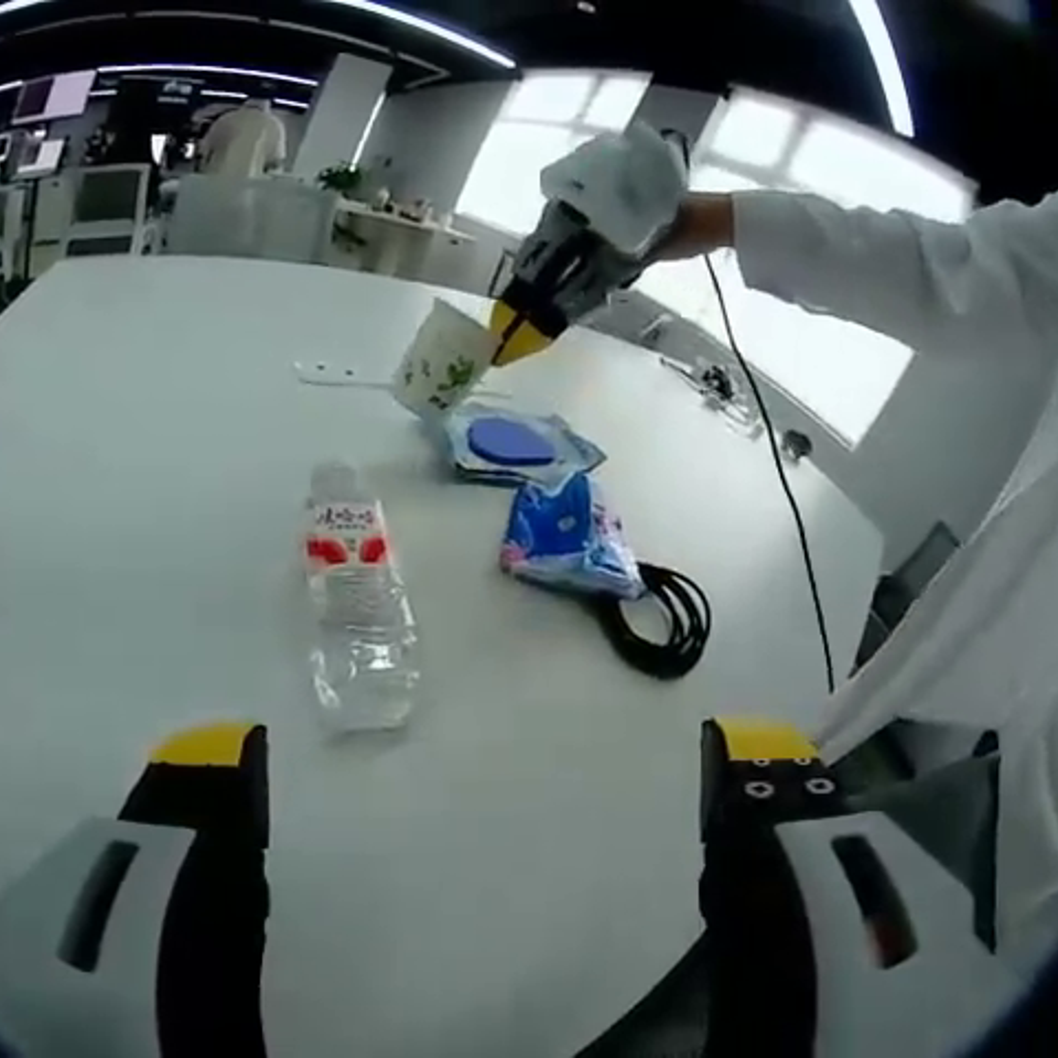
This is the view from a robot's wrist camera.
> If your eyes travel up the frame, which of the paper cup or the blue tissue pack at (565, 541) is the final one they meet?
the paper cup
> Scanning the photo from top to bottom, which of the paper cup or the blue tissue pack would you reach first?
the paper cup
